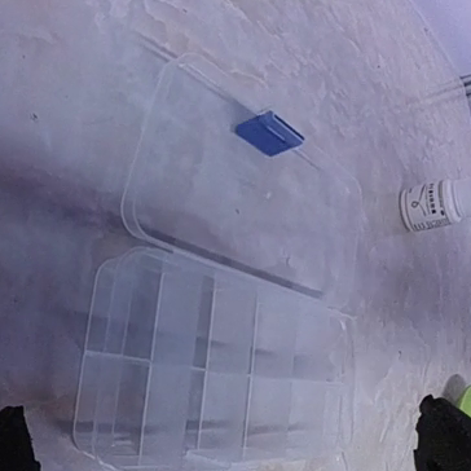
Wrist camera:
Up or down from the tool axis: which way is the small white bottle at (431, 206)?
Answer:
Down
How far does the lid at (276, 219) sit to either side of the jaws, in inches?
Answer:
Right: 1.0 inches
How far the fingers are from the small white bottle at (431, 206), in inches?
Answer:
10.5 inches
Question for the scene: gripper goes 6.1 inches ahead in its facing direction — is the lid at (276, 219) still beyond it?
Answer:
No
